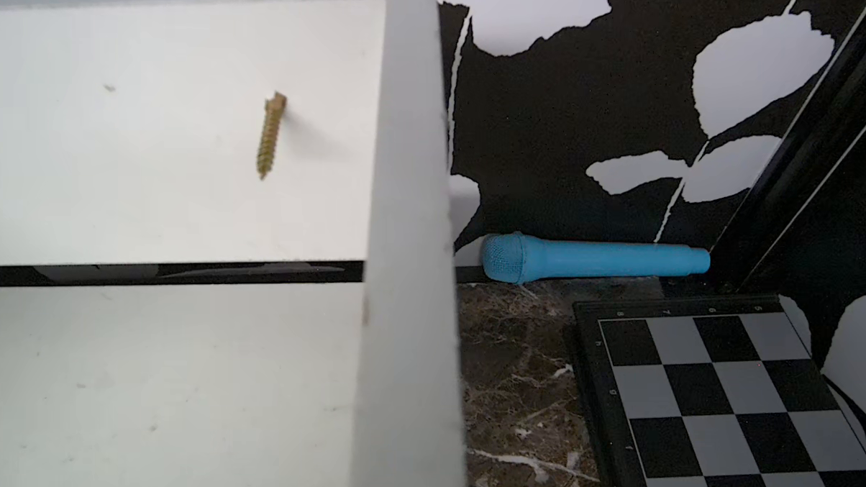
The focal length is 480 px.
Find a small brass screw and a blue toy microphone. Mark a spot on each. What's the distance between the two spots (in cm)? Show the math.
Small brass screw: pixel (275, 103), depth ~ 11.9 cm
Blue toy microphone: pixel (515, 257), depth ~ 46.9 cm
Difference across the image ~ 14.5 cm
Depth difference = 46.9 - 11.9 = 35.0 cm
Total distance = sqrt(difference across the image**2 + depth difference**2) = sqrt(14.5**2 + 35.0**2) = 37.9 cm
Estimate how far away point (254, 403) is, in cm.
16.6
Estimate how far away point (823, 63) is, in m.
0.362
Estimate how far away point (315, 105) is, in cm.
12.4
